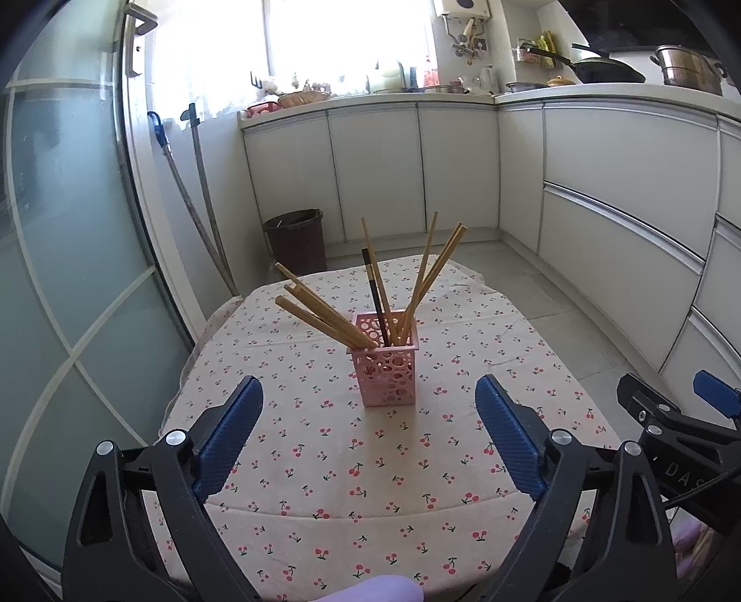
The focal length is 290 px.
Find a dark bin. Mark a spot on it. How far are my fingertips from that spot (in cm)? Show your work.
Where the fingertips would meet: at (370, 377), depth ≈ 13.1 cm
Dark bin: at (294, 235), depth ≈ 107.3 cm
Ahead = object depth − fingertip depth = 107.3 − 13.1 = 94.2 cm
Right of the fingertips ≈ -29.8 cm
Down from the fingertips ≈ -30.0 cm
Straight-line distance = √(ahead² + right² + down²) = √(94.2² + (-29.8)² + (-30.0)²) = 103.3 cm
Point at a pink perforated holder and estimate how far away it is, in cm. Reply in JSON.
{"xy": [384, 371], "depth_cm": 32.1}
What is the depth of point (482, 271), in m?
1.194
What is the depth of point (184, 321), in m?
0.493
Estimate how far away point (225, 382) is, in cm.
41.7
